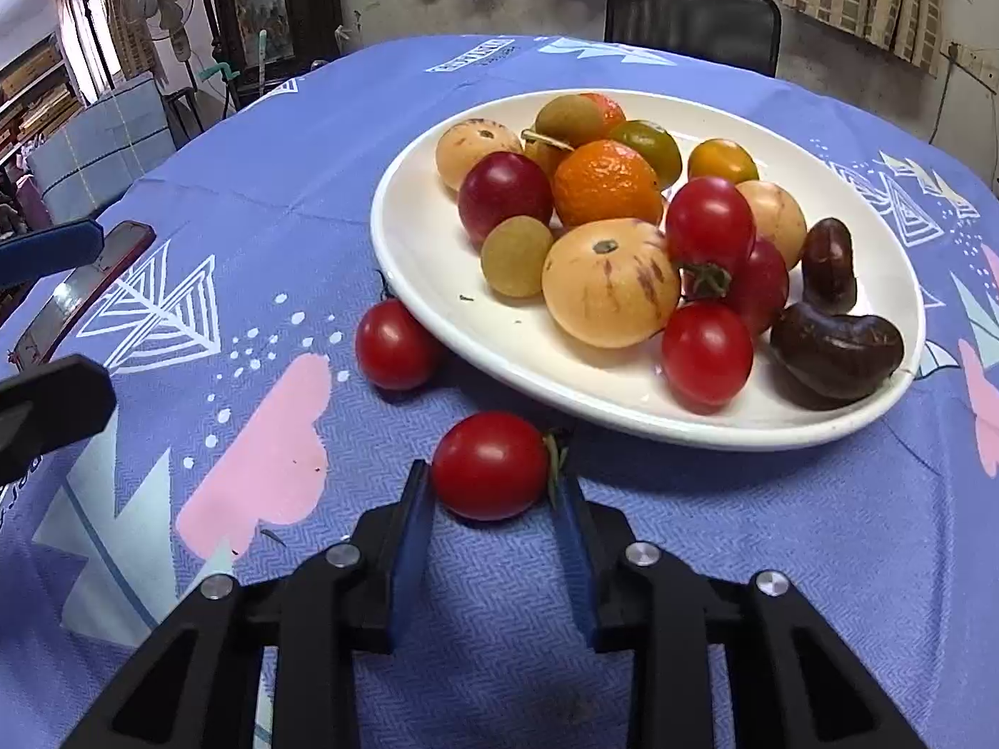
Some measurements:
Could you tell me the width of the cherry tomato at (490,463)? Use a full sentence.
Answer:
The breadth of the cherry tomato at (490,463) is about 1.2 inches.
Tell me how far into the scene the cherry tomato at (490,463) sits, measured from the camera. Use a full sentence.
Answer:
The cherry tomato at (490,463) sits 4.2 inches from the camera.
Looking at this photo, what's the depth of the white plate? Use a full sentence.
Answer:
The camera's distance to the white plate comes out to 5.5 inches.
